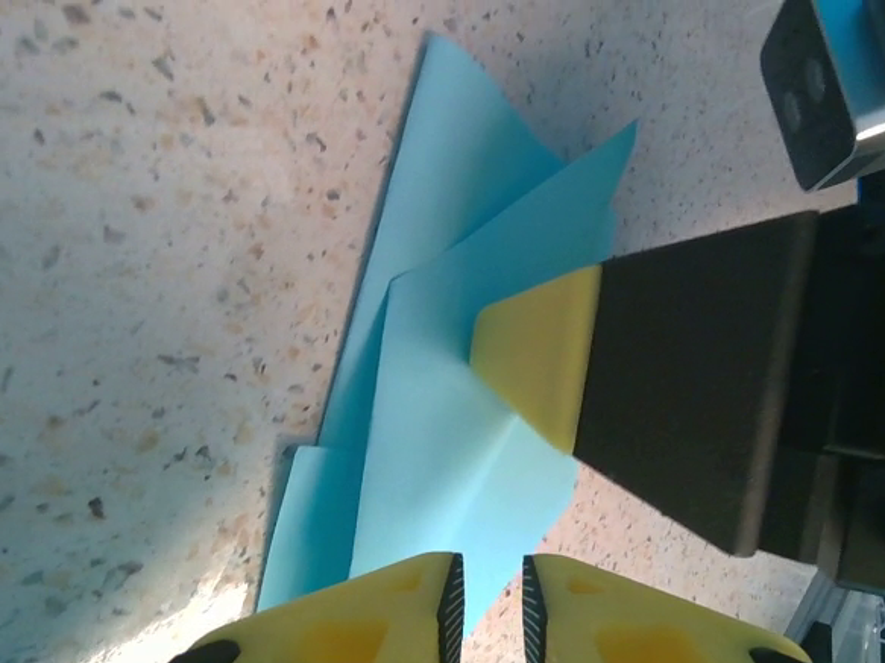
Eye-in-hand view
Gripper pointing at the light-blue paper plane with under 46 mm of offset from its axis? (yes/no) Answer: Yes.
